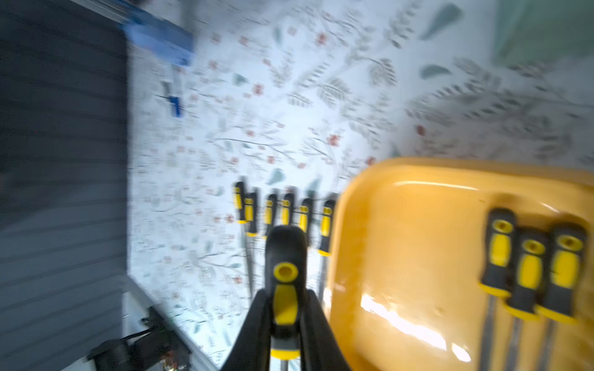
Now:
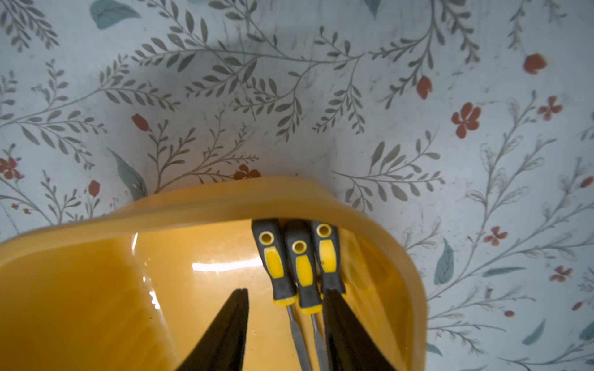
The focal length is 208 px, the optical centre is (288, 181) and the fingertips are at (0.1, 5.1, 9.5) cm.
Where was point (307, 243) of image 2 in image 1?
[545, 247]
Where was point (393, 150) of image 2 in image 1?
out of view
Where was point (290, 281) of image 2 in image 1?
[507, 274]
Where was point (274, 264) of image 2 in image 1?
[499, 252]
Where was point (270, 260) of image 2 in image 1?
[497, 246]
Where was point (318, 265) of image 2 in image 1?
[545, 276]
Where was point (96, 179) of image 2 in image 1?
[374, 156]
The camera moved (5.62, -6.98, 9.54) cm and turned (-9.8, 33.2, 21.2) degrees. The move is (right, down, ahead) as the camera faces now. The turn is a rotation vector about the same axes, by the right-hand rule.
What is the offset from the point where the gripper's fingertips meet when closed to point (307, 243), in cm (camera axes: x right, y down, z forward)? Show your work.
Match in image 1: (545, 247)
Lens distortion: small
With the camera's turn undone = (545, 247) rotated by (9.8, -33.2, -21.2) degrees = (354, 148)
Disparity in y = 148 - 243 = -95 px
Pixels from centre = 148 - 181 = -33 px
Depth = (focal length · move down - pixels from centre · move ahead) / disparity = (208 · (-6.98) - (-33) · 9.54) / (-95) = (-1451.84 - (-314.82)) / (-95) = -1137.02 / (-95) = 12.0 cm
Right of the camera ≈ 1.1 cm
Down from the camera ≈ 3.3 cm
Offset = (right, down, depth) - fingertips = (1.1, 3.3, 12.0) - (0.1, 5.1, 9.5) = (1.0, -1.8, 2.5) cm
Would closing now pinch that exact spot? no
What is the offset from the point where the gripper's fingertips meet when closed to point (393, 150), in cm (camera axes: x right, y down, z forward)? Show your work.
Match in image 1: out of view, so can't triangulate
Estimated depth ≈ 12.3 cm
Right of the camera ≈ 6.3 cm
Down from the camera ≈ -1.7 cm
Offset = (right, down, depth) - fingertips = (6.3, -1.7, 12.3) - (0.1, 5.1, 9.5) = (6.2, -6.8, 2.8) cm
Would closing now pinch that exact spot? no
